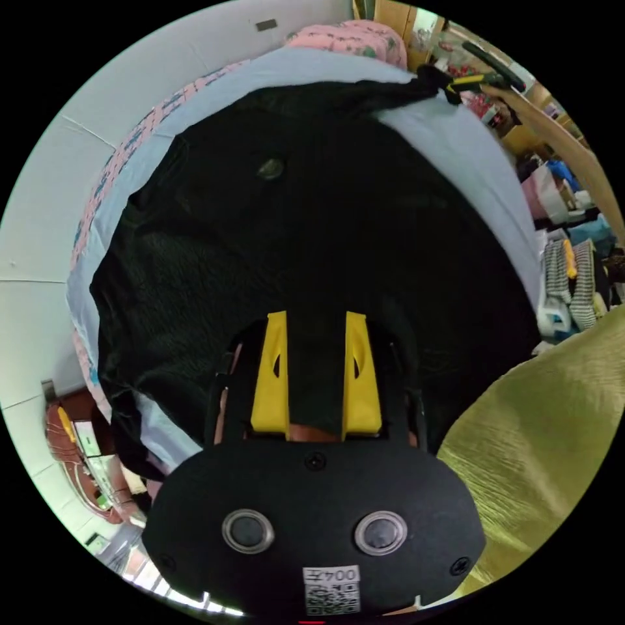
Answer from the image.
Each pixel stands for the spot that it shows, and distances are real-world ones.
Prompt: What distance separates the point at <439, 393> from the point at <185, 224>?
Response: 45.1 centimeters.

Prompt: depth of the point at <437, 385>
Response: 22.4 centimeters.

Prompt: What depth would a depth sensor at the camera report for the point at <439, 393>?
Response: 22.4 centimeters.

